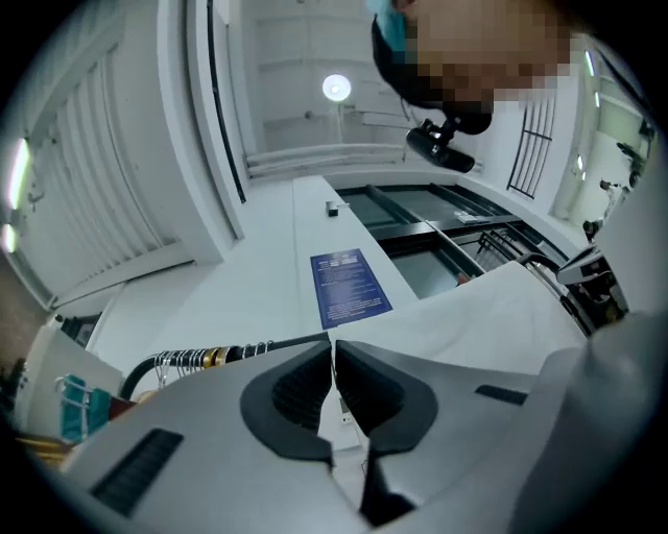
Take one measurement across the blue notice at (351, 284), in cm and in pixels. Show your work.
Physical size ≈ 28.9 cm
Edges: (316, 293), (375, 279)
Size in the image = √((375 − 316)² + (293 − 279)²) = 61 px
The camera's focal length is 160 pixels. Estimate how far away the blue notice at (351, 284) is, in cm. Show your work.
Depth = focal length × physical size ÷ size in the image = 160 × 28.9 ÷ 61 = 75.8 cm
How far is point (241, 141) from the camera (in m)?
2.357
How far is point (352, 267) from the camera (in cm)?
82.6
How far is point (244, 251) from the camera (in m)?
1.044
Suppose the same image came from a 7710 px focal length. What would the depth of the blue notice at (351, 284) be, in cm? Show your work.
Depth = focal length × physical size ÷ size in the image = 7710 × 28.9 ÷ 61 = 3652.8 cm
